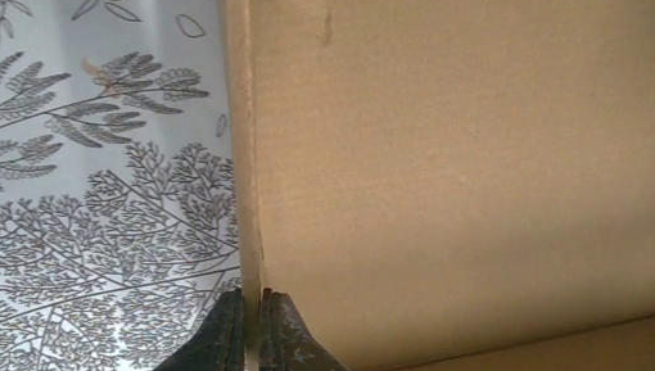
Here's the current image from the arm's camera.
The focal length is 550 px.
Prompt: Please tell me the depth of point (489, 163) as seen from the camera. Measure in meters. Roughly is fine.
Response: 0.21 meters

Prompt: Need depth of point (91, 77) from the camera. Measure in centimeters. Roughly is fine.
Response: 16 centimeters

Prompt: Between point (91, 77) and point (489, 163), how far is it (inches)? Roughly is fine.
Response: 6 inches

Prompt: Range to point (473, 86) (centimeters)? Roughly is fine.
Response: 20 centimeters

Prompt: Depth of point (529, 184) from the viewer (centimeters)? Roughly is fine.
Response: 22 centimeters

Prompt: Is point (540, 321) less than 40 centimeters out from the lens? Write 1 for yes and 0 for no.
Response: 1

